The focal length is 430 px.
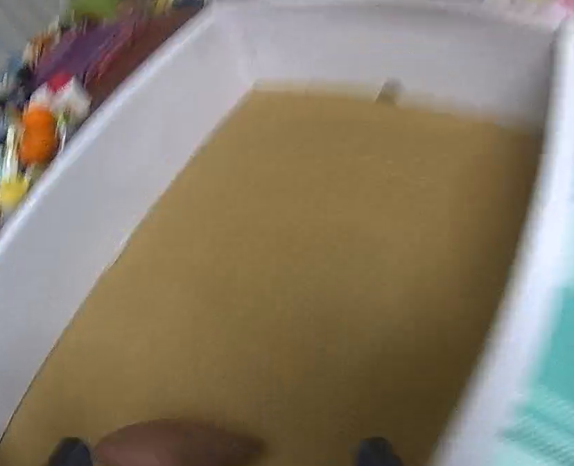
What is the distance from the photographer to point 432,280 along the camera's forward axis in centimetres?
24.1

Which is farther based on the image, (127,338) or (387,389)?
(127,338)

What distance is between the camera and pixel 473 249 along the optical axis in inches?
9.63

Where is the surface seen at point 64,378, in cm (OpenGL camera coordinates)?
(-16.8, -10.5, -27.6)

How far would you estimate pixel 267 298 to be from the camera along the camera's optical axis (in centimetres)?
26.6

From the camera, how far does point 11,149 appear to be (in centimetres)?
56.4

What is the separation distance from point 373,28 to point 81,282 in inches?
12.06

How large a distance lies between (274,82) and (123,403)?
326mm

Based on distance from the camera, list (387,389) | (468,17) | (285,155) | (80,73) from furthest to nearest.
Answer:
(80,73)
(285,155)
(468,17)
(387,389)

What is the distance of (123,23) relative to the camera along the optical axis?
37.14 inches

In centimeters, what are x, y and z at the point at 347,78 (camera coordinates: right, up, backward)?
(5.7, 14.1, -36.8)

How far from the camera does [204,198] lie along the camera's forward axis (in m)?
0.341

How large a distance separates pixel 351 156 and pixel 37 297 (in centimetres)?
25.6

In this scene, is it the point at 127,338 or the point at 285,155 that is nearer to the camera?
the point at 127,338

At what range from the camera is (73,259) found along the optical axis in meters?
0.295

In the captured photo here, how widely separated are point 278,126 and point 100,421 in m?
0.276

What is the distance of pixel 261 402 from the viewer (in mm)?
225

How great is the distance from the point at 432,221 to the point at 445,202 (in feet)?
0.059

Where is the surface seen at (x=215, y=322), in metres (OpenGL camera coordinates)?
(-0.045, -0.057, -0.267)

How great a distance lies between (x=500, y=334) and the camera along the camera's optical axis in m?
0.124

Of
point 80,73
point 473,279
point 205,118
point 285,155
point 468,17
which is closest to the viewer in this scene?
point 473,279

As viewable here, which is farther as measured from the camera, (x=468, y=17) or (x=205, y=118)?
(x=205, y=118)

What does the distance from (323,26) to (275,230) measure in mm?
184
